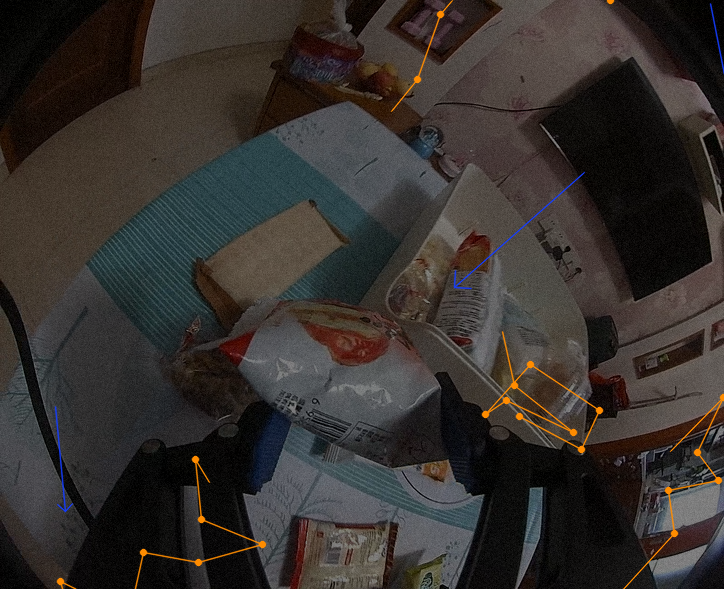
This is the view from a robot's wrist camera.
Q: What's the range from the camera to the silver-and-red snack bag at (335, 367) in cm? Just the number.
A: 8.4
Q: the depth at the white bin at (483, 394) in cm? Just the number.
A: 16.4
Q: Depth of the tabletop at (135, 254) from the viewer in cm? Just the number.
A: 14.8
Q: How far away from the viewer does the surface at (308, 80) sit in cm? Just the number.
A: 62.9
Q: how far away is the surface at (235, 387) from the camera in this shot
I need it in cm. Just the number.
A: 14.2
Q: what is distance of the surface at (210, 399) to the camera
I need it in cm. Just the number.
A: 13.7
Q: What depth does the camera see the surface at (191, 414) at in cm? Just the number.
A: 13.9
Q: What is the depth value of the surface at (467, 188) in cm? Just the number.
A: 30.0
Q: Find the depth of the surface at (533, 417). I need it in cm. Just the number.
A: 23.7
